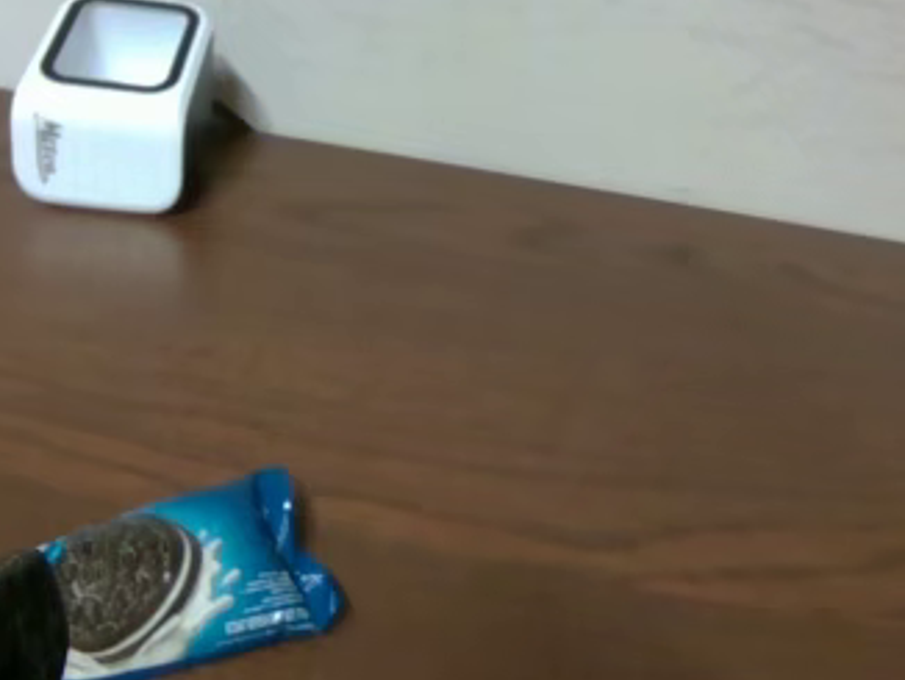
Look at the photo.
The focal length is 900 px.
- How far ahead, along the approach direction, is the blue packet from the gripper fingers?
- roughly 5.0 inches
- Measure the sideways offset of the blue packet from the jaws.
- left by 3.5 inches
